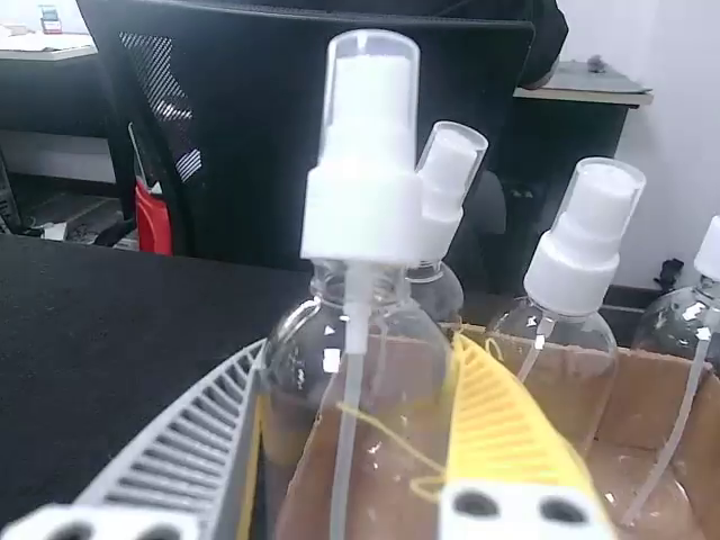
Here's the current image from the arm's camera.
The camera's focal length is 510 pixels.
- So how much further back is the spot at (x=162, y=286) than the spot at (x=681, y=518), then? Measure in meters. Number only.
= 0.152
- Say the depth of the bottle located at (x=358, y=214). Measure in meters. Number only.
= 0.099
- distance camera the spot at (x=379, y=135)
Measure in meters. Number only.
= 0.102
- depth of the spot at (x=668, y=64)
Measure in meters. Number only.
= 1.433
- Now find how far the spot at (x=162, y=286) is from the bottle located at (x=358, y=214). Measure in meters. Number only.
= 0.294
